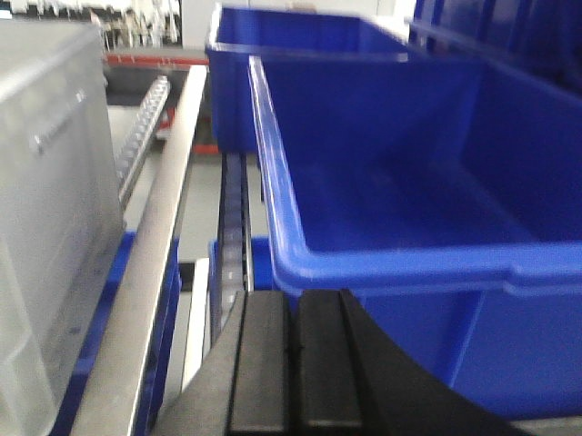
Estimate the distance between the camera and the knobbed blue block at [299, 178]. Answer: no knobbed blue block visible
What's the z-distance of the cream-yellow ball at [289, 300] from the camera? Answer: not in view
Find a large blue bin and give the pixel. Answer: [401, 199]
